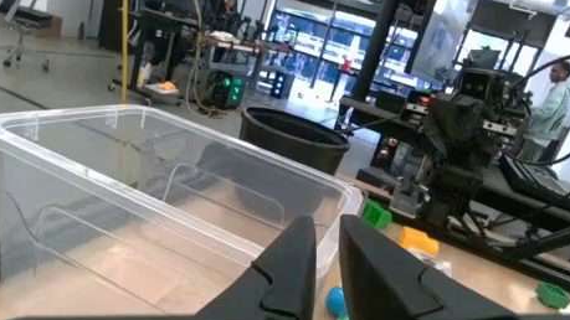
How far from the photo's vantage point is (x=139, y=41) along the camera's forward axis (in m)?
4.366

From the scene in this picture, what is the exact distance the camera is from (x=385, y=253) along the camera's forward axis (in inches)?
3.12

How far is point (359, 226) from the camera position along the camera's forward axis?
0.096m

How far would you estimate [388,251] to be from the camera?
8.1cm

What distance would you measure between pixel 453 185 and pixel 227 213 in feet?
1.502

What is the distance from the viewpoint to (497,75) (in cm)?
57.1

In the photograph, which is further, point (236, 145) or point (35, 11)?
point (35, 11)

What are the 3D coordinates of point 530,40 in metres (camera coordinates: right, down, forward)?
(2.975, -1.450, 4.802)

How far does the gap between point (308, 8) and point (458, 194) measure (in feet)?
16.580

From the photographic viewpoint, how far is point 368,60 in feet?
3.948

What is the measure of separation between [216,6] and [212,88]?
0.978 meters

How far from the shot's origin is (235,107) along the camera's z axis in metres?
5.183

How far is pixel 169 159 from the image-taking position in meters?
0.439

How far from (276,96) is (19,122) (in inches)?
204.37

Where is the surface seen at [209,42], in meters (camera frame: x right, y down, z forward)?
(-0.879, -1.361, 4.663)

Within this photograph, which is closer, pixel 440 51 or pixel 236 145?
pixel 236 145

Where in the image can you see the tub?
[135, 179]

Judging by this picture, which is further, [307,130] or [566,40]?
[566,40]
